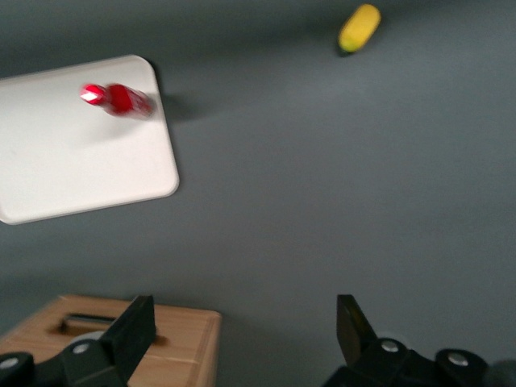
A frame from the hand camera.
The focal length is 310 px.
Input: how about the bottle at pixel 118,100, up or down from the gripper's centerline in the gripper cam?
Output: up
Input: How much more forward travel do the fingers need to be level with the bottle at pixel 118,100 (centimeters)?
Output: 32
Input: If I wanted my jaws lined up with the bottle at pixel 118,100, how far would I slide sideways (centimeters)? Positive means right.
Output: -20
